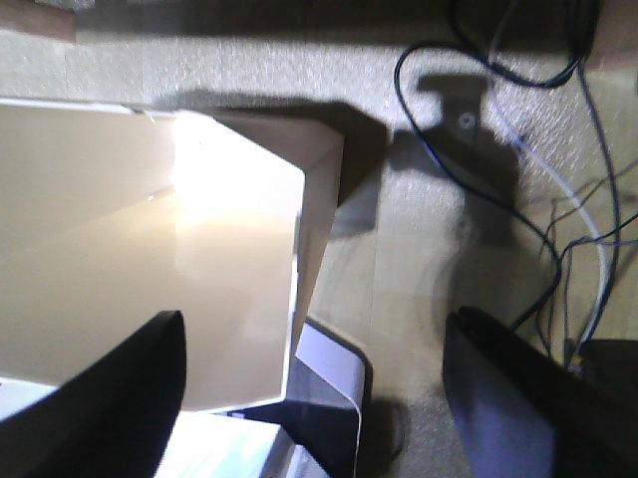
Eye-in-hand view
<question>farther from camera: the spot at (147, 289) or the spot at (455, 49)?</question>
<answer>the spot at (455, 49)</answer>
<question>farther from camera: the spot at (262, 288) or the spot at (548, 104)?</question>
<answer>the spot at (548, 104)</answer>
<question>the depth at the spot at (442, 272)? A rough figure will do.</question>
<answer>74cm</answer>
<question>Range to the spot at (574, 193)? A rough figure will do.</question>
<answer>71cm</answer>
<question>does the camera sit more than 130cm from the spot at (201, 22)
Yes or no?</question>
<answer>no</answer>
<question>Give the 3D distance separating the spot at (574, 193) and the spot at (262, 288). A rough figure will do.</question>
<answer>47cm</answer>
